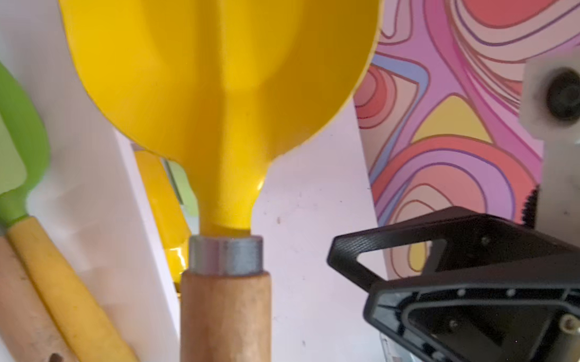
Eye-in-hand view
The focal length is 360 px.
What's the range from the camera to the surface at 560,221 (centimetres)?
Approx. 19.5 centimetres.

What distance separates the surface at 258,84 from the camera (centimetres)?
Approx. 8.5 centimetres.

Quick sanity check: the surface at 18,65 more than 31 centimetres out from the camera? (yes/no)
No.

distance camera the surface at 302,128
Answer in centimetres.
Approx. 8.5 centimetres.

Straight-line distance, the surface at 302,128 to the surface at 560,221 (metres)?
Approx. 0.167 metres.

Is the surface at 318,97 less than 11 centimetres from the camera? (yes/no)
Yes.

